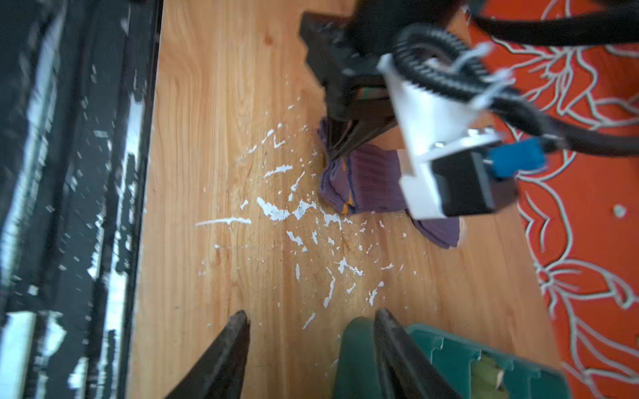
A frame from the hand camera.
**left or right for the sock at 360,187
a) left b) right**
b

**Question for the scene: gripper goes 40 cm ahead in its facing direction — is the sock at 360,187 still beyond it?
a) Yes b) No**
b

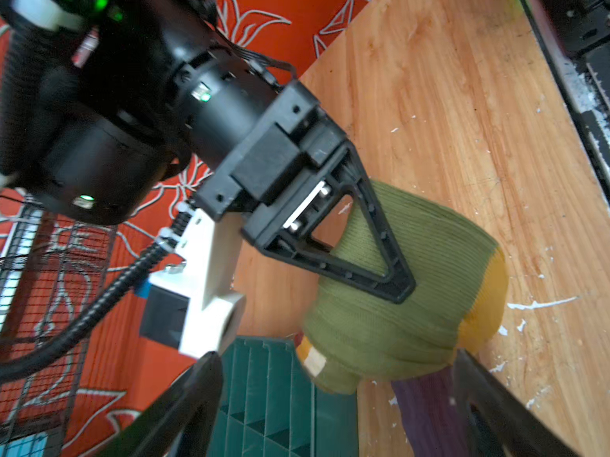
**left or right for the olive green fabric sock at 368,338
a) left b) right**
b

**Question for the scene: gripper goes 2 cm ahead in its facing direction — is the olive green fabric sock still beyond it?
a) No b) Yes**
b

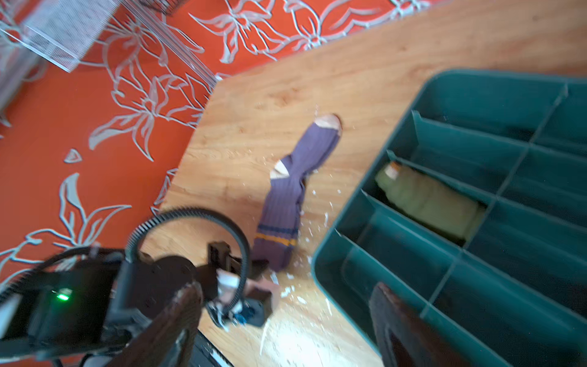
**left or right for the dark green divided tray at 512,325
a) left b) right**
b

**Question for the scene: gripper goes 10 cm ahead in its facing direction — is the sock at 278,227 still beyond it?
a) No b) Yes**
b

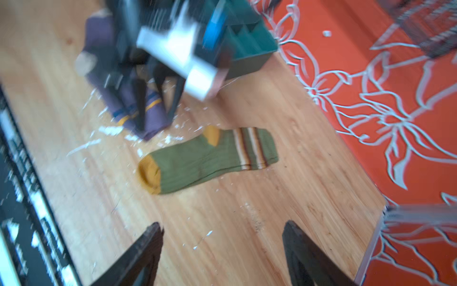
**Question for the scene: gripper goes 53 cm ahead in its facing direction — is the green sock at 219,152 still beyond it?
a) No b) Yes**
a

